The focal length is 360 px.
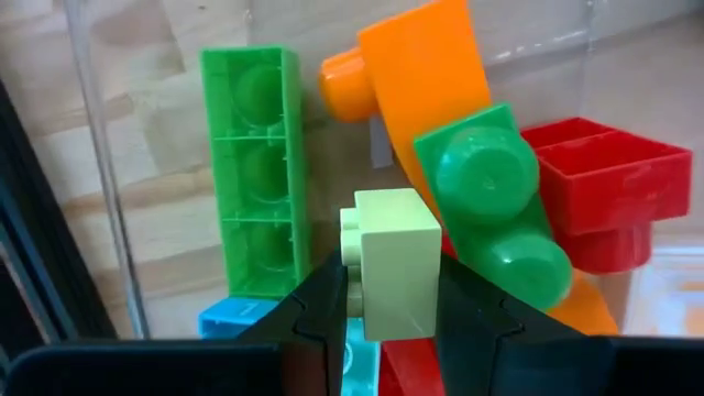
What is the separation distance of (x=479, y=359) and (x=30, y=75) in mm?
247

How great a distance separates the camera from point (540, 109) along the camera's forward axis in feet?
0.508

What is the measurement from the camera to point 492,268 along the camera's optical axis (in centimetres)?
10.1

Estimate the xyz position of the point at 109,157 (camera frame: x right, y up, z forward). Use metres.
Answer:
(-0.132, 0.023, 0.190)

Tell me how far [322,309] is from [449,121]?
0.274 ft

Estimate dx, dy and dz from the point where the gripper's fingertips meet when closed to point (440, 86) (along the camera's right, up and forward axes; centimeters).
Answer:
(1.9, 5.8, 1.2)

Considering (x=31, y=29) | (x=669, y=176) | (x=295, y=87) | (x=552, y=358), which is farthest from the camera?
(x=31, y=29)

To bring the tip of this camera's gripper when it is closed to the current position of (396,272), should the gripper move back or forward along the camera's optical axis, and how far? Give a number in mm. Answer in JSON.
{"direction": "back", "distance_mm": 21}

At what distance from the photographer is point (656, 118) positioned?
0.490 ft

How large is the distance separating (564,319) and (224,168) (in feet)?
0.452

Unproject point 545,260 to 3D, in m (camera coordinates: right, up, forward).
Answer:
(0.052, -0.016, 0.096)

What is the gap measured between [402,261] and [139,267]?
18.2cm

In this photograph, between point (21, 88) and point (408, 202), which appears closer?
point (408, 202)

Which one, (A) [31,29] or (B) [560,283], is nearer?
(B) [560,283]

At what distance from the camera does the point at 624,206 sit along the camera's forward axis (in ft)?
0.319

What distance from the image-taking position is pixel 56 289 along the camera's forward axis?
190 mm

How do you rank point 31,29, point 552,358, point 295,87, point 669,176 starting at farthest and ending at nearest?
point 31,29 > point 295,87 > point 669,176 > point 552,358

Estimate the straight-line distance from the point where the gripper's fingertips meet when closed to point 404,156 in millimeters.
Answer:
41

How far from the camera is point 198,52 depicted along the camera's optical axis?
0.557 ft

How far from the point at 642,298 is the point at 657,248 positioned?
2.3 centimetres

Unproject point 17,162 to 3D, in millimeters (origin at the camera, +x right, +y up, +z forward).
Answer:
(-179, 21, 187)

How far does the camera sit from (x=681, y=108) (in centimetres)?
14.7

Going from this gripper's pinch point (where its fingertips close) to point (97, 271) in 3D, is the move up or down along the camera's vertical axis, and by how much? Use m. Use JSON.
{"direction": "down", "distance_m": 0.022}

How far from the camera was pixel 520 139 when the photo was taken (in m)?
0.103

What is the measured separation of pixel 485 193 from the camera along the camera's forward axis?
10.1 cm

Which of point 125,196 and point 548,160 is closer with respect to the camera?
point 548,160

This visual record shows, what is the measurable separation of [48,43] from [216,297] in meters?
0.157
